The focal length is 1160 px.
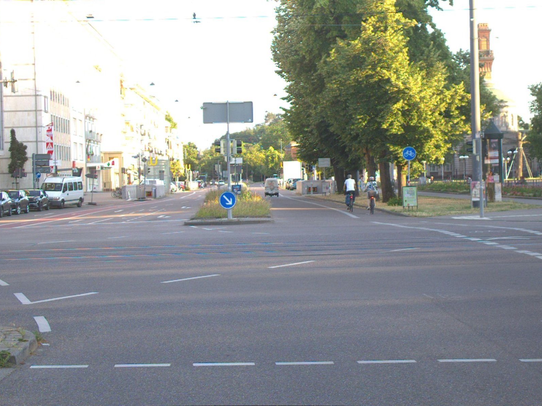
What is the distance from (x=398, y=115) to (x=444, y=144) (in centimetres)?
356

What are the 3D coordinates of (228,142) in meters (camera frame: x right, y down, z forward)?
(-1.69, -2.38, 46.09)

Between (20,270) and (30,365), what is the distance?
10.2 m

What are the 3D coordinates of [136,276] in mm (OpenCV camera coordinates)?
(-2149, 1165, 18489)

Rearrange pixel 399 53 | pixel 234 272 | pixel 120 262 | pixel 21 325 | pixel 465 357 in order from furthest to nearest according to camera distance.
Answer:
pixel 399 53, pixel 120 262, pixel 234 272, pixel 21 325, pixel 465 357

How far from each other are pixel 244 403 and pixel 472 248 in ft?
51.1

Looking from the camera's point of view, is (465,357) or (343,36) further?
(343,36)

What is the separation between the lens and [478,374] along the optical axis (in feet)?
31.0

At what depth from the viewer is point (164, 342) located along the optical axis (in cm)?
1139

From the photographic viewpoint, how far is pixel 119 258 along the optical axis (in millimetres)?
22830

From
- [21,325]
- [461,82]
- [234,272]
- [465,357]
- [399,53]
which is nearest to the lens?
[465,357]

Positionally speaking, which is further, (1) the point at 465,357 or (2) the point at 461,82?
(2) the point at 461,82

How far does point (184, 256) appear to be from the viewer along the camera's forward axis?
23.4m

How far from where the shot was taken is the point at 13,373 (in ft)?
31.5

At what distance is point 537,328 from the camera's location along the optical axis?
12.5m

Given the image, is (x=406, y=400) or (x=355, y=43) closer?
(x=406, y=400)

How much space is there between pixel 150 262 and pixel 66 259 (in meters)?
2.20

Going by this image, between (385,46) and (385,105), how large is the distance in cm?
386

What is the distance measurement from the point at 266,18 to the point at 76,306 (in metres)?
13.3

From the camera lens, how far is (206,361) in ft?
33.3

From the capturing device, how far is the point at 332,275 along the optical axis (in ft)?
60.2

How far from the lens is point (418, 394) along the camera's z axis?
8.61m

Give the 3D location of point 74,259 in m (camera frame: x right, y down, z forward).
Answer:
(-3.91, 1.12, 23.01)
